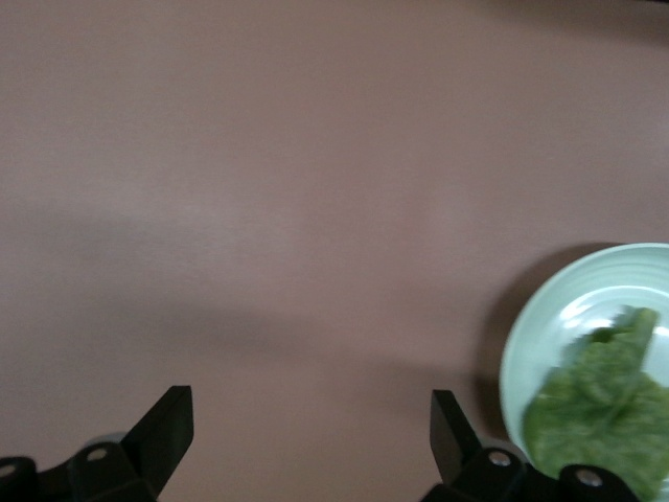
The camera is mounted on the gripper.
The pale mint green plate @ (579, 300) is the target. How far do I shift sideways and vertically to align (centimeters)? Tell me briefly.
Jog 19.1 centimeters to the right and 1.6 centimeters up.
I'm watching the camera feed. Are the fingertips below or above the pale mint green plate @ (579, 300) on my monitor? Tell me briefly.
The fingertips appear below the pale mint green plate @ (579, 300) in the photo.
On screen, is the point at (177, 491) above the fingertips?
No.
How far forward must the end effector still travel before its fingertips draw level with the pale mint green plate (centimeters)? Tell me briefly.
Estimated 13.9 centimeters.
